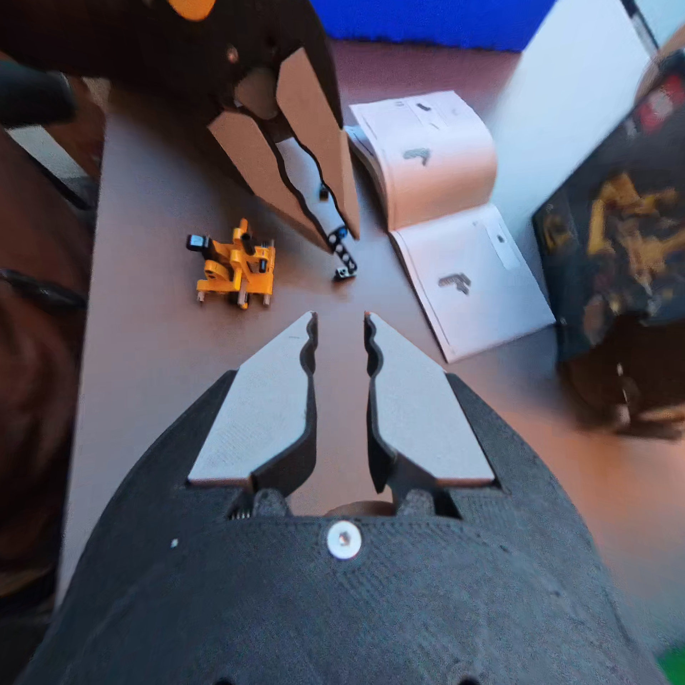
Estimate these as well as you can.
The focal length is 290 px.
Compute the norm of the vector from the point at (257, 334) to the point at (579, 217). I need it in inches. About 10.0 inches.
Compute the norm of the vector from the point at (443, 431) to the point at (683, 400). I need it in inches. About 6.5 inches.
Compute the norm of the vector from the point at (390, 283) to the point at (459, 249). I need it in inches. About 2.7 inches.
What's the z-distance of the point at (199, 119) from the camera? I need it in inches. About 6.4 inches.
Along the viewing direction, how far away is the point at (459, 249)? I need it in inches. About 9.7 inches.
How far is the point at (443, 431) from me, looking through this camera? I need it in inches. About 2.9 inches.
Quick one: depth of the point at (579, 217)? I need it in inches. About 8.3 inches.
Along the viewing direction, how far away is the point at (257, 334)? I need it in inches. About 8.5 inches.
